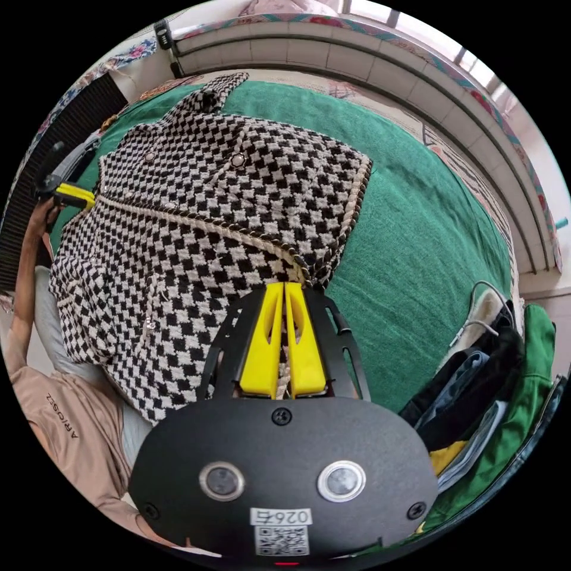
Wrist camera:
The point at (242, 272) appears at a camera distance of 210 mm.
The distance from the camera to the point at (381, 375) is 224 mm.
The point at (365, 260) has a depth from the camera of 234 mm.
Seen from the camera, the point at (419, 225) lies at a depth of 248 mm.
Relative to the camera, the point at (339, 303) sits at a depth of 226 mm.
